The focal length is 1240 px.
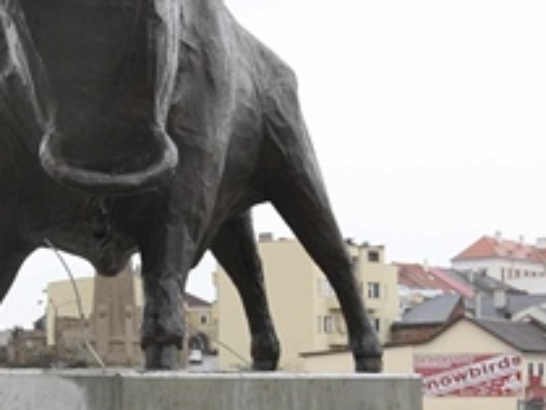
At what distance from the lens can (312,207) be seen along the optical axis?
12.7 feet

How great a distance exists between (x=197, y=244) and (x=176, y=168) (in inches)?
14.8

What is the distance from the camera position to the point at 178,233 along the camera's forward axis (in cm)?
297

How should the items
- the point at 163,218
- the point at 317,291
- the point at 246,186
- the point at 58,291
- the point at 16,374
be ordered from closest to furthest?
the point at 16,374, the point at 163,218, the point at 246,186, the point at 58,291, the point at 317,291

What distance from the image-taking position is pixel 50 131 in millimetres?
2487

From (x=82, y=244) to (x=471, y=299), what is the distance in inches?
2412

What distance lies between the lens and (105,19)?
7.91 feet

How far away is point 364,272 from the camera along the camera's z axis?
2110 inches

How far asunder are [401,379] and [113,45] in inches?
49.4

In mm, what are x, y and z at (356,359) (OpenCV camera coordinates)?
(273, 503, 4058)

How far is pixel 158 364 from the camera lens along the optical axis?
2.84 meters

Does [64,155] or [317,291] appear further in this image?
[317,291]

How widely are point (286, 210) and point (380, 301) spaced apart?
1999 inches

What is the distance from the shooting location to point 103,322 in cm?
430

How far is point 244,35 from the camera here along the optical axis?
3706 mm

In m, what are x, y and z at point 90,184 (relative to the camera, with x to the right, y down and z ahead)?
(-0.36, -0.04, 2.48)

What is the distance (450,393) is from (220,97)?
2017 cm

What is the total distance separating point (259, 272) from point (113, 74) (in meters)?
1.74

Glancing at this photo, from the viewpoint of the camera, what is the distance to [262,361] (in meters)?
4.03

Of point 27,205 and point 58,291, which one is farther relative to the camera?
point 58,291

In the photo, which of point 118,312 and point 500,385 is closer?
point 118,312

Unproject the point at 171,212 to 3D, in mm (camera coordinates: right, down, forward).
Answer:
(-240, 18, 2944)

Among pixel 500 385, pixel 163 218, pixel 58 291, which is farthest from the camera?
pixel 500 385
